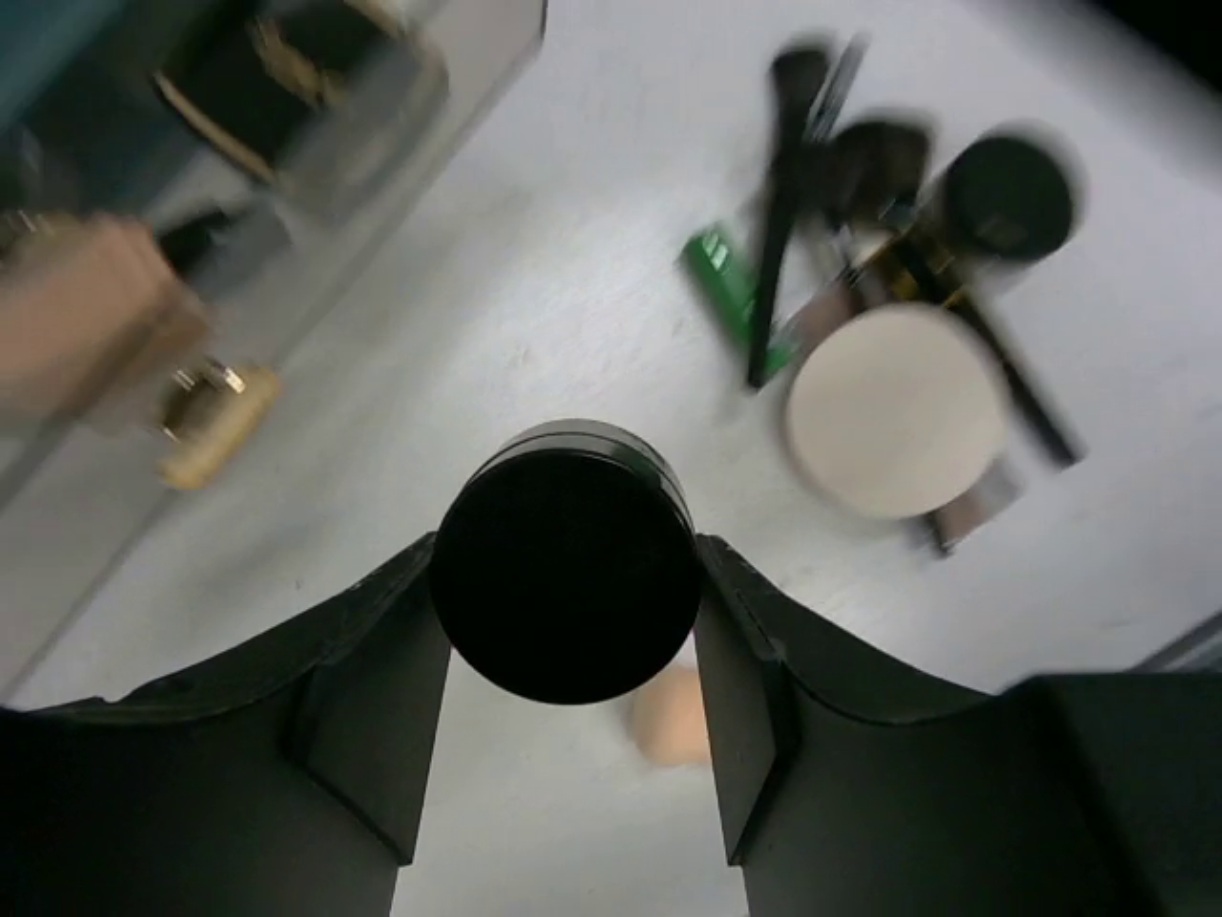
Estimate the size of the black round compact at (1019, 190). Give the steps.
Real size: about 6.0 cm
Edge pixels: (958, 252), (1054, 156)
Apparent size = sqrt((1054 - 958)^2 + (252 - 156)^2) = 136 px
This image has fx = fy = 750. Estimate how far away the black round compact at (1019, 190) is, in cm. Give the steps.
Distance from the camera = focal length * real size / apparent size = 750 * 6.0 / 136 = 33.1 cm
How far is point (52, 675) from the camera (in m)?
0.297
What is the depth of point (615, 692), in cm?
12.9
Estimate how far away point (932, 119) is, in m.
0.360
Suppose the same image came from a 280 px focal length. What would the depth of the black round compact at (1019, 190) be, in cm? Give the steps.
Distance from the camera = focal length * real size / apparent size = 280 * 6.0 / 136 = 12.4 cm
